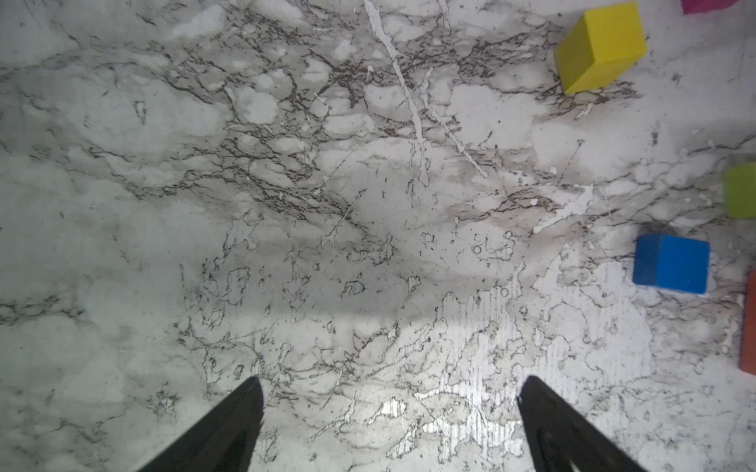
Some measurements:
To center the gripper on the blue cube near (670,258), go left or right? Right for the blue cube near (670,258).
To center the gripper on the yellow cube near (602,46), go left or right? Right for the yellow cube near (602,46).
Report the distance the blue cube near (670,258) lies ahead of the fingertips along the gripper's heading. Around 72 millimeters forward.
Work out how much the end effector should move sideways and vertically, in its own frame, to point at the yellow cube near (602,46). Move 123 millimeters right and 113 millimeters up.
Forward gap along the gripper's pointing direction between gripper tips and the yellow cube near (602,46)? Close to 117 millimeters.
